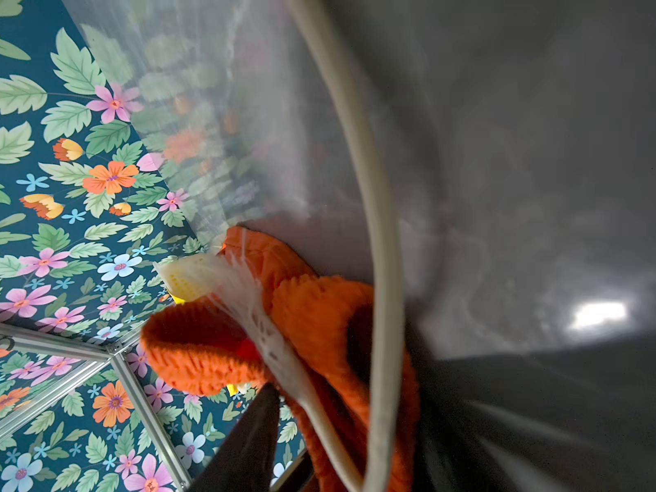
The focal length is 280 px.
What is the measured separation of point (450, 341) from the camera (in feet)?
0.217

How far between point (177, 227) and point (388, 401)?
0.767 meters

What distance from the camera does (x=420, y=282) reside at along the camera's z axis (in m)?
0.063

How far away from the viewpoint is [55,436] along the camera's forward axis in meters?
0.846

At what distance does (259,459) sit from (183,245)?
2.682ft

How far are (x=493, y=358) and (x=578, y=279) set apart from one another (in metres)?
0.028

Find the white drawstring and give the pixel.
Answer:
(378, 213)

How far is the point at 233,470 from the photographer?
65 millimetres

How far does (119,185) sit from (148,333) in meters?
0.548

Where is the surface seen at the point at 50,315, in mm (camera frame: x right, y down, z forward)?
(-627, 147, 654)

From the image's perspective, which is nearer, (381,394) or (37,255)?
(381,394)

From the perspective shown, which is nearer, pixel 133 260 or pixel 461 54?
pixel 461 54

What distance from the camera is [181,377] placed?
4.03 inches

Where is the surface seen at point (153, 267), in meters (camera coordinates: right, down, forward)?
(-0.474, 0.053, 0.773)

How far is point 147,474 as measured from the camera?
84.1 cm

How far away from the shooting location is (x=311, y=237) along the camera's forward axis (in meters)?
0.098

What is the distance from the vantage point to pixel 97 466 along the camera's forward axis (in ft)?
2.734

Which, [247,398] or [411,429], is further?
[247,398]
